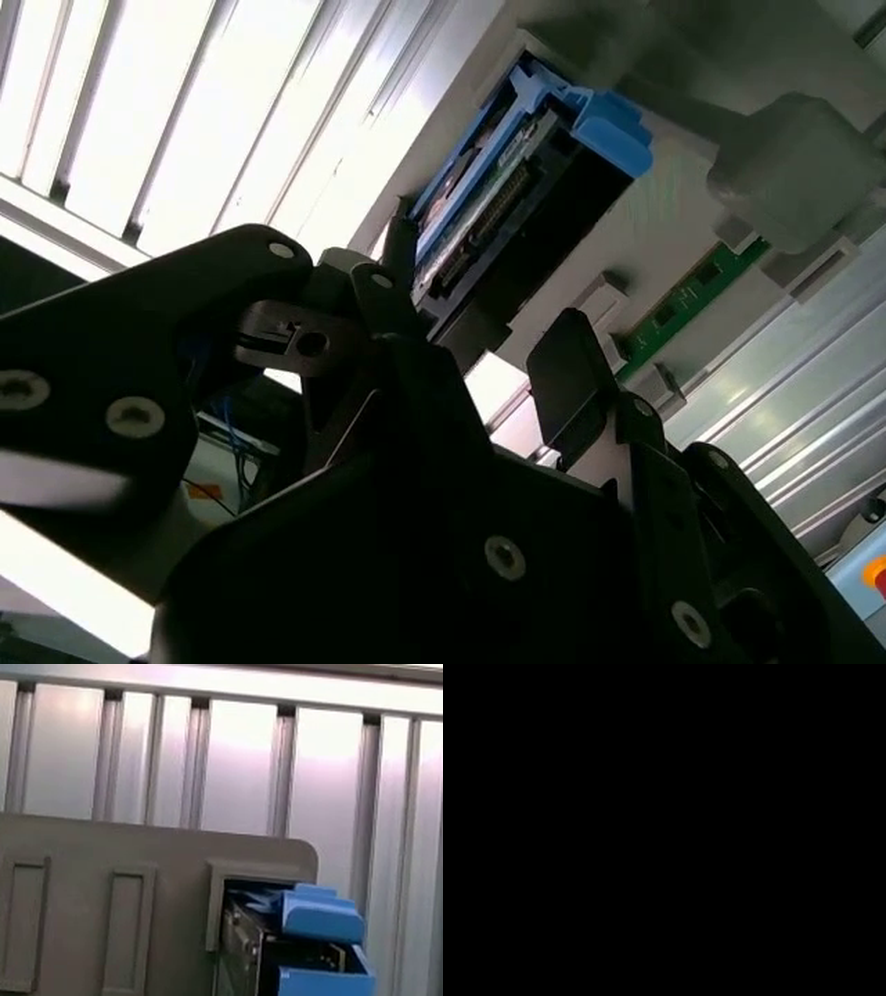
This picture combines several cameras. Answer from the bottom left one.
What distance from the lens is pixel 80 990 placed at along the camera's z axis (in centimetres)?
28.0

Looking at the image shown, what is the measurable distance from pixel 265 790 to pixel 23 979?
0.437ft

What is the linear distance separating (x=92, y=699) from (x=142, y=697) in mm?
23

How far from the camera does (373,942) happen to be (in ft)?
0.966

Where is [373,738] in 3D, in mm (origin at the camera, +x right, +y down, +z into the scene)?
(71, -42, 301)

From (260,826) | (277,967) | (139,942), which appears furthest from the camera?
(260,826)

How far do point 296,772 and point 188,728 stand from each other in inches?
2.09

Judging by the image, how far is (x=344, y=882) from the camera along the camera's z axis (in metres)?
0.294

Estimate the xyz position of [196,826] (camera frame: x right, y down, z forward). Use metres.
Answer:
(-0.011, -0.001, 0.294)

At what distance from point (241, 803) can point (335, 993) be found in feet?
0.548

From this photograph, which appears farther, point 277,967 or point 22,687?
point 22,687

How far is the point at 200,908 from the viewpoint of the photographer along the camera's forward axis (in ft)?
0.929

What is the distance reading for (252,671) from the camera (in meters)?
0.298

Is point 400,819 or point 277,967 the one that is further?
point 400,819

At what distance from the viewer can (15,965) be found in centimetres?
27.2

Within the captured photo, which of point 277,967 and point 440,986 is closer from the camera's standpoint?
point 277,967

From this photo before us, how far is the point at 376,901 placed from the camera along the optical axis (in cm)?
29.5

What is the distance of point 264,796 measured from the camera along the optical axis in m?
0.295

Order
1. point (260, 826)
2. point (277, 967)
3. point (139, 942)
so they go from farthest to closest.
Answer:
point (260, 826)
point (139, 942)
point (277, 967)

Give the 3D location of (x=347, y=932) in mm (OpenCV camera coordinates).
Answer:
(26, 21, 132)

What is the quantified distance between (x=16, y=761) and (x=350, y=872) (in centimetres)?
16.0

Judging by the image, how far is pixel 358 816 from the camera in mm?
298

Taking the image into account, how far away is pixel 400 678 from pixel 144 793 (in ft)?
0.428
